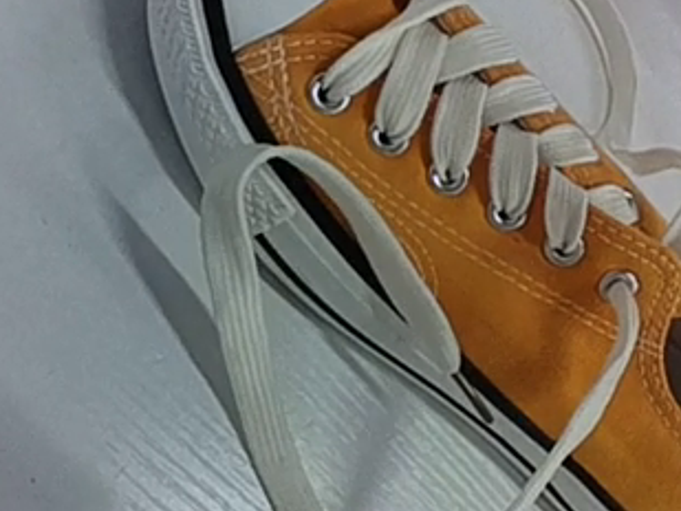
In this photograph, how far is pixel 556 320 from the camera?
0.603 ft

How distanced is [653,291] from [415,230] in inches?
2.45

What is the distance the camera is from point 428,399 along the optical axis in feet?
0.687

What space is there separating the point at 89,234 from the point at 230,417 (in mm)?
57

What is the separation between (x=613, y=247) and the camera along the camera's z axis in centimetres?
17.2

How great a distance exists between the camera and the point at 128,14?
0.193 m

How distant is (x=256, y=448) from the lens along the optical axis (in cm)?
18.4

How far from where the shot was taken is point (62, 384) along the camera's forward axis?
0.543ft

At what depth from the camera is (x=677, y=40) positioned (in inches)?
12.26

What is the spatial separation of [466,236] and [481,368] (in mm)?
34

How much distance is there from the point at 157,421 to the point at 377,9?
0.112 m

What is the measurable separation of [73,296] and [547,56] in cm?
18.8

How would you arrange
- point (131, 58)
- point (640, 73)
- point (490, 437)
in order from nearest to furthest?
point (131, 58) < point (490, 437) < point (640, 73)

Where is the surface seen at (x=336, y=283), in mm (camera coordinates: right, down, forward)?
(-1, 7, 181)

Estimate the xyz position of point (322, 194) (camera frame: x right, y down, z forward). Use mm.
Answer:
(-4, -14, 174)

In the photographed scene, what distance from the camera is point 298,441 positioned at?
0.622ft

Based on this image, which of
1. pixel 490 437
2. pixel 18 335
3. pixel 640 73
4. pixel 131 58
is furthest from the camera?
pixel 640 73

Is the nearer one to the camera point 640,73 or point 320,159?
point 320,159

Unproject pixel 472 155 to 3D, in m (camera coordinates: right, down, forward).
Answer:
(0.031, -0.023, 0.172)

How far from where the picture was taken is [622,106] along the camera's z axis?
279mm

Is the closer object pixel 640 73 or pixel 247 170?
pixel 247 170
